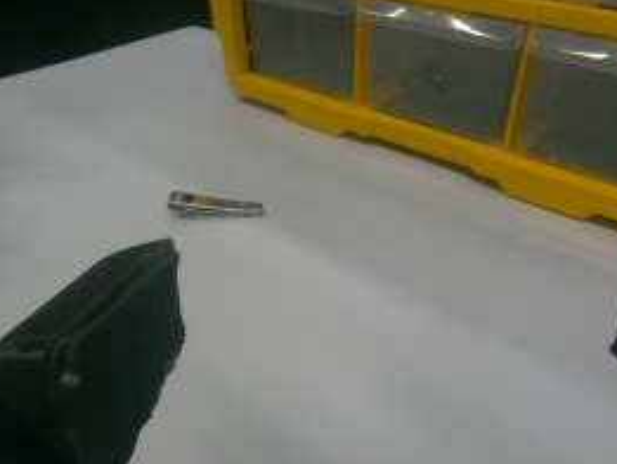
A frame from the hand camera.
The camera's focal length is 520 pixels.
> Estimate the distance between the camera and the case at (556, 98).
29.5 centimeters
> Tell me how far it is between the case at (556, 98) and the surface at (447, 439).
21.0 centimeters
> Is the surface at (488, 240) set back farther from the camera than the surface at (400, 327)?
Yep
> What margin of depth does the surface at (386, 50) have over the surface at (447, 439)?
16.0 centimeters
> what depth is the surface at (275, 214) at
32.7 centimeters
